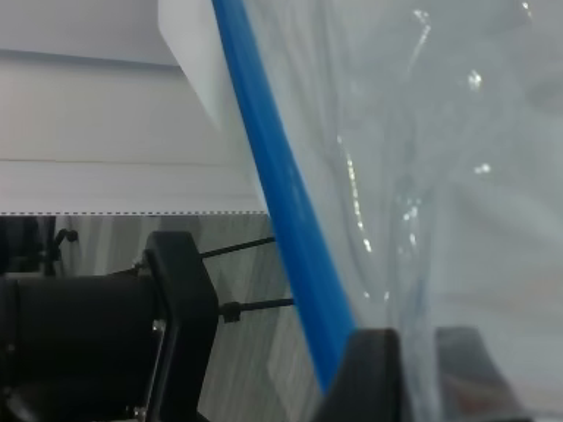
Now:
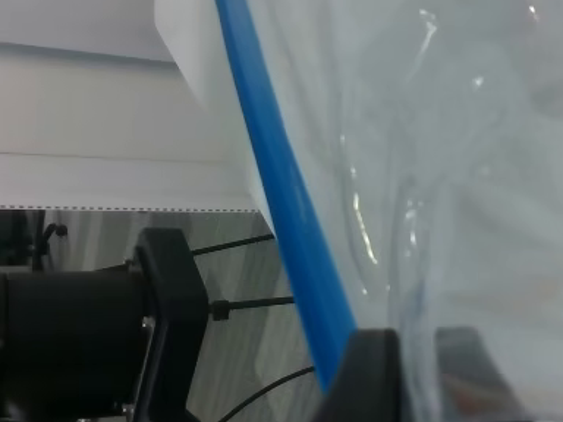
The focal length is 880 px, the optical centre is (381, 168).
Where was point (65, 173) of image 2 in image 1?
[73, 179]
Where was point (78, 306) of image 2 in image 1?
[88, 311]
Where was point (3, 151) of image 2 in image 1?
[11, 158]
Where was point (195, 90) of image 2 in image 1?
[200, 93]
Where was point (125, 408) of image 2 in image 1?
[137, 411]
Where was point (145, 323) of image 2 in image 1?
[156, 326]
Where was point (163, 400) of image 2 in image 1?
[175, 402]
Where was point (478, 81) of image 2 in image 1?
[474, 78]
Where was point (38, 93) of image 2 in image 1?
[45, 99]
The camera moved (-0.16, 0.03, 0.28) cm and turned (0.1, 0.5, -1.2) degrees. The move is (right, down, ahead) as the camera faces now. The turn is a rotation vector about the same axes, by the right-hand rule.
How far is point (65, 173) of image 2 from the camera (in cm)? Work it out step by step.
Match in image 1: (73, 179)
Lens distortion: small
Without the rotation = (73, 179) rotated by (-0.1, -0.5, 1.2) degrees = (64, 174)
Disparity in x = 64 - 65 = -1 px, too small to triangulate
Depth by eye: about 151.2 cm
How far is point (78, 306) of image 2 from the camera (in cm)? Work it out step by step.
Match in image 1: (88, 311)
Lens distortion: small
Without the rotation = (88, 311) rotated by (-0.1, -0.5, 1.2) degrees = (76, 307)
Disparity in x = 76 - 78 = -2 px, too small to triangulate
Depth by eye: about 54.4 cm
